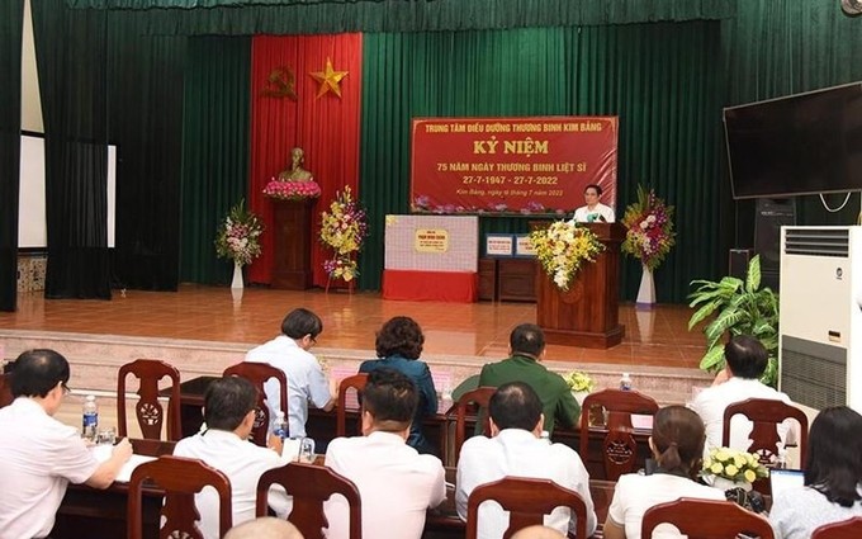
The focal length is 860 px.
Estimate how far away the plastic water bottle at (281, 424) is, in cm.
331.4
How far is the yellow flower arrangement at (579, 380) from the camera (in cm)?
400.0
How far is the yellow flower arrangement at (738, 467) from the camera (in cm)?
248.4
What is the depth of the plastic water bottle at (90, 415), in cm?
323.2
